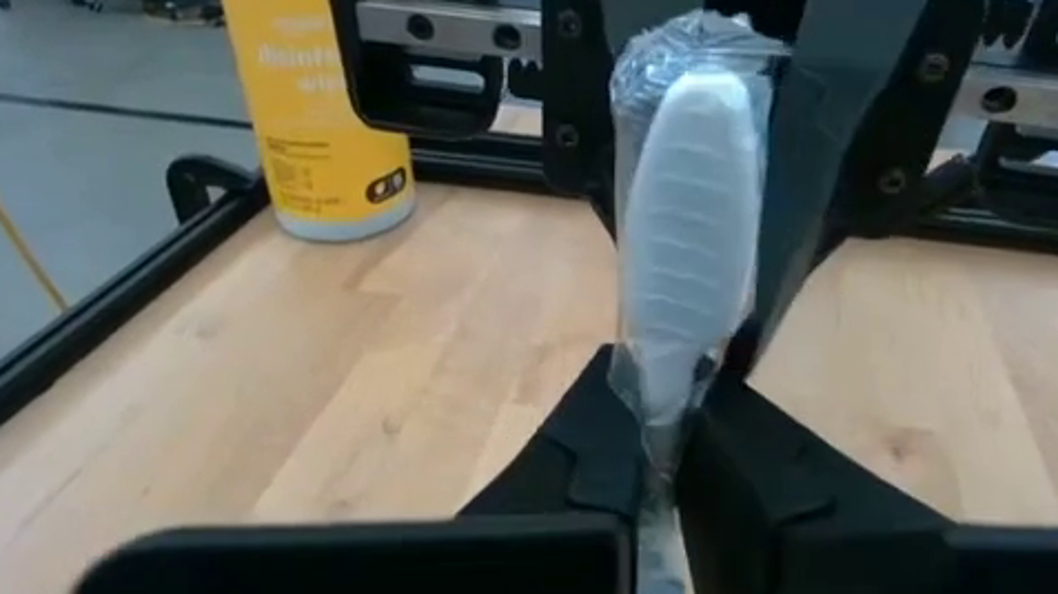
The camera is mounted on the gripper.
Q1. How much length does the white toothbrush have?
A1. 4.1 centimetres

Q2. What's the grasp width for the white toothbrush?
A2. 1.5 centimetres

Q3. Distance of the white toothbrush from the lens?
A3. 7.8 centimetres

